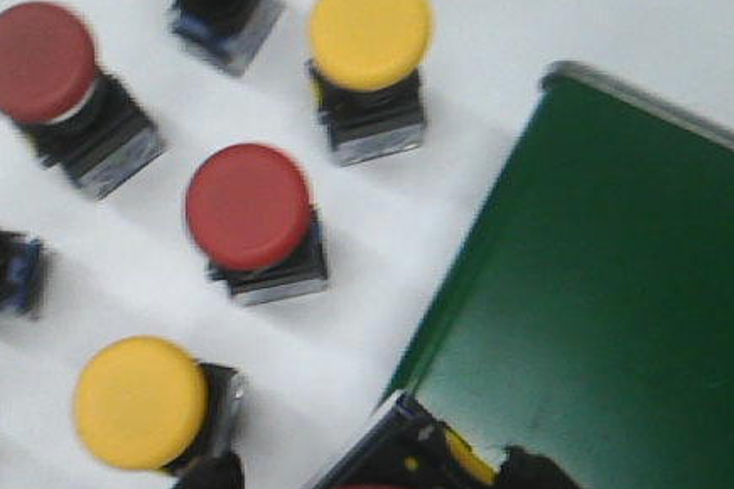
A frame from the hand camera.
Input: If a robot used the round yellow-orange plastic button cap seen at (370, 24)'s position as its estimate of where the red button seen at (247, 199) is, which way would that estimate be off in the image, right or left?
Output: Right.
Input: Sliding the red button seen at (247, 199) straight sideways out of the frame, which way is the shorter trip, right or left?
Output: Left.
